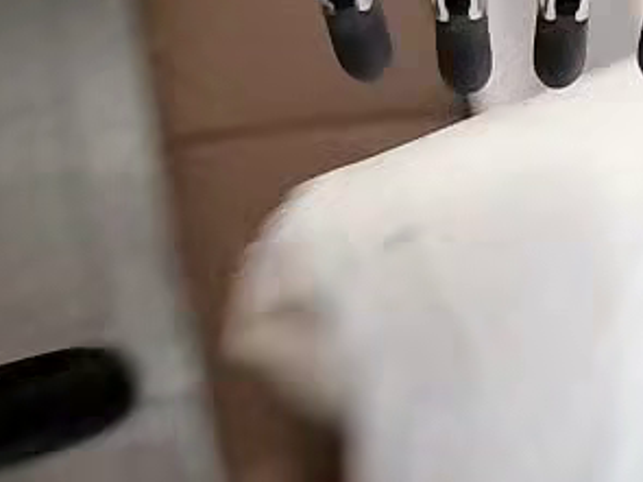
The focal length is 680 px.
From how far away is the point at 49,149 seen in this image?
0.81 m

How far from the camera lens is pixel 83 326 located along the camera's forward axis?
29.24 inches

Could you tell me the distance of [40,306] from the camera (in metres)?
0.75

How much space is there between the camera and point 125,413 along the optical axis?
707 mm

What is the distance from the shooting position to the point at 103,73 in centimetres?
82.8

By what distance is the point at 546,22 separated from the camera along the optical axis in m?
0.17

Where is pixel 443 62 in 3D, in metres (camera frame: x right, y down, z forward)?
(0.033, -0.048, 0.181)

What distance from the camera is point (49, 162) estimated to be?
800 millimetres

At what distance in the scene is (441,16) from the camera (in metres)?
0.17

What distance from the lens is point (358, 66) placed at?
17.8 cm
